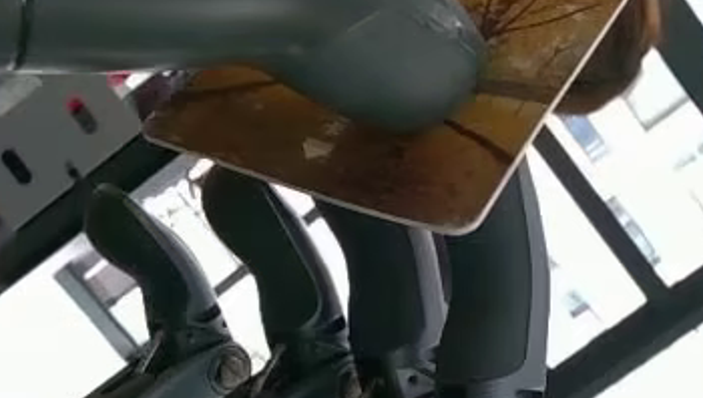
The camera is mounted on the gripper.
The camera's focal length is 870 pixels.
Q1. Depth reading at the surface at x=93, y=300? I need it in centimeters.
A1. approx. 331 cm

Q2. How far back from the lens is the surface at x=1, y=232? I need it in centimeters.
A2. approx. 112 cm

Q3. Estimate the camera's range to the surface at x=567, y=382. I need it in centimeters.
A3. approx. 342 cm

